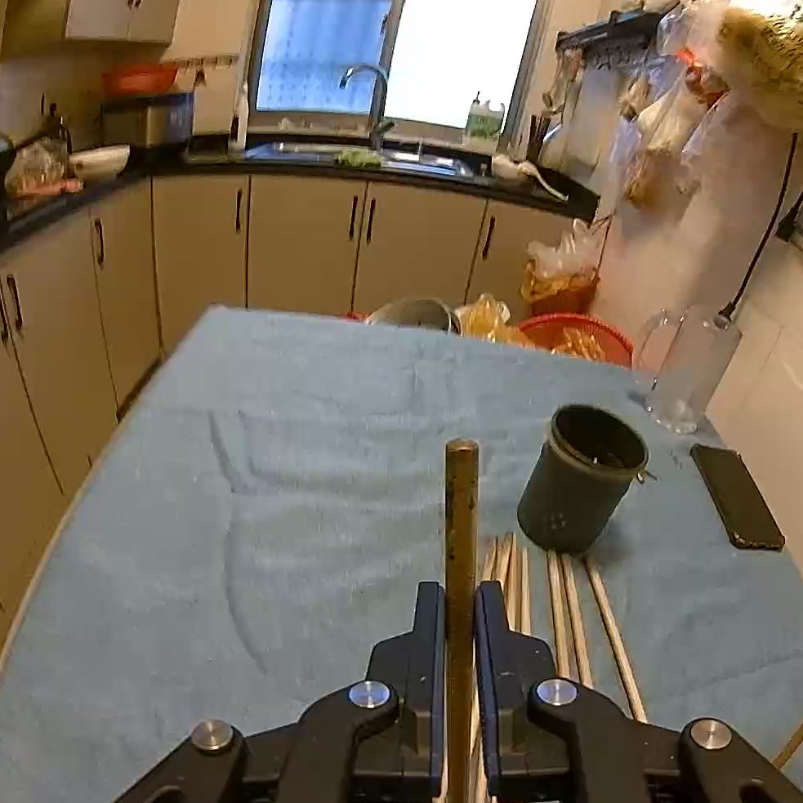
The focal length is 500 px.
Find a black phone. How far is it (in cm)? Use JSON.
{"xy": [744, 513], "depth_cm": 49.0}
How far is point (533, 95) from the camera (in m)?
1.570
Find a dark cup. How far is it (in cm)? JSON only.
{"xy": [585, 435], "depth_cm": 40.2}
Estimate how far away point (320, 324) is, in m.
0.612
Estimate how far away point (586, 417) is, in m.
0.398
